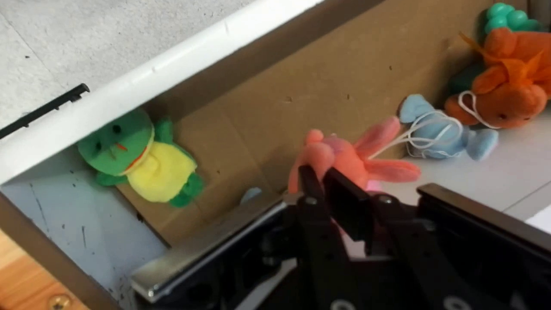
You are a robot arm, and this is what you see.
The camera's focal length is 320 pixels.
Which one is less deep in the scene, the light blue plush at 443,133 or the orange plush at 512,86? orange plush
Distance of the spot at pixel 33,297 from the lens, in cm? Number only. 12.7
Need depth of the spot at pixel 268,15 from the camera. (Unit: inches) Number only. 4.8
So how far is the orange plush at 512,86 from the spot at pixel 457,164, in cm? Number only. 5.8
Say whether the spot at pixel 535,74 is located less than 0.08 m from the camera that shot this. No.
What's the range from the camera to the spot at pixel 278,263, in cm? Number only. 12.3
